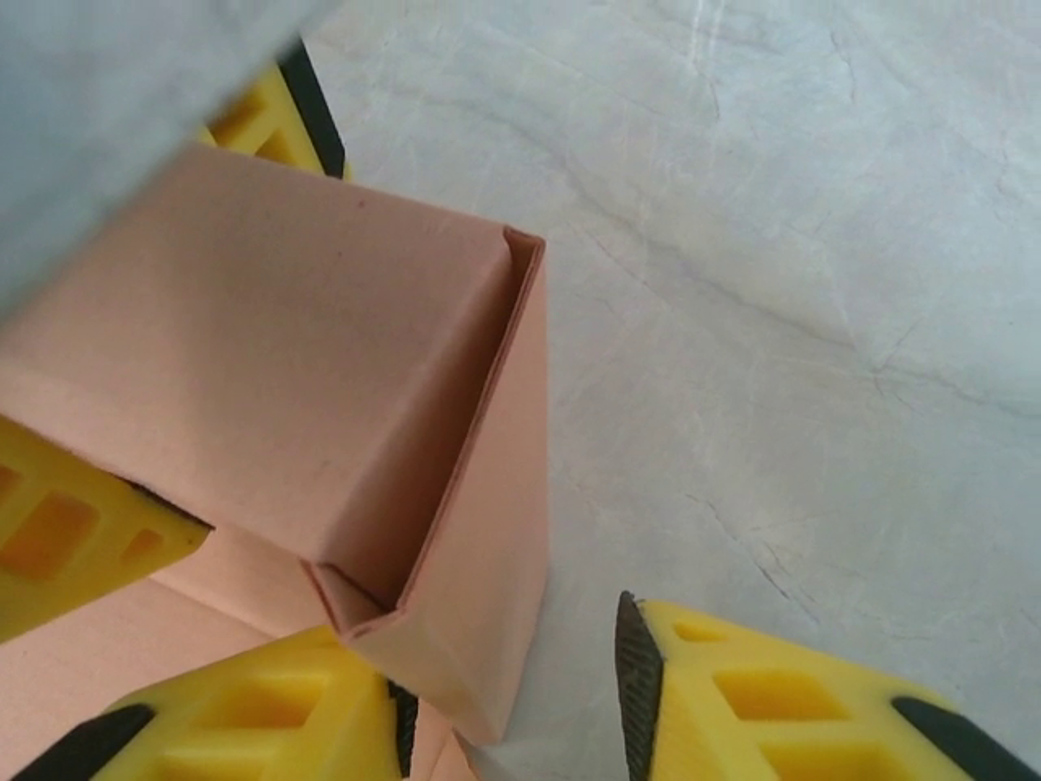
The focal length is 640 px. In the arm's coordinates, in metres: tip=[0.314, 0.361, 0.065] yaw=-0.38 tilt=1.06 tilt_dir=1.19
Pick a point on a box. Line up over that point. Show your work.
Box: pixel (301, 353)
Spot straight below the gripper: (523, 651)
Error right in the picture: about -0.020 m
Error up in the picture: about 0.013 m
Picture right, in the arm's axes = (cos(yaw), sin(yaw)) = (cos(-0.38), sin(-0.38)) = (0.929, -0.371)
Picture up, in the arm's axes = (-sin(yaw), cos(yaw)) = (0.371, 0.929)
Move = error right * picture right + error up * picture up = -0.020 * (0.929, -0.371) + 0.013 * (0.371, 0.929) = (-0.014, 0.019) m
Goal = tip + move = (0.314, 0.361) + (-0.014, 0.019) = (0.300, 0.380) m
Distance to move = sqrt((-0.014)^2 + 0.019^2) = 0.024 m
Lined up before the move (within 0.02 m)? 0.024 >= 0.02, so no
